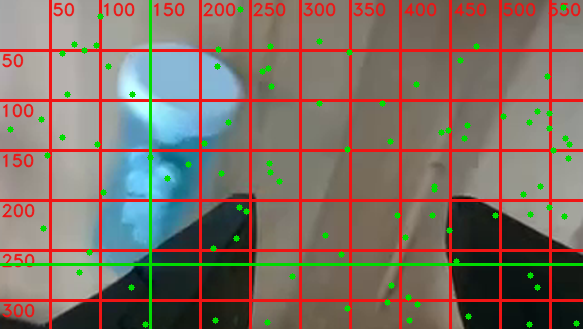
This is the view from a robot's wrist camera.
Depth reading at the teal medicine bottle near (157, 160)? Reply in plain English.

14.8 centimetres, roughly.

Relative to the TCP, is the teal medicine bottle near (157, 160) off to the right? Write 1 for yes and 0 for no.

0

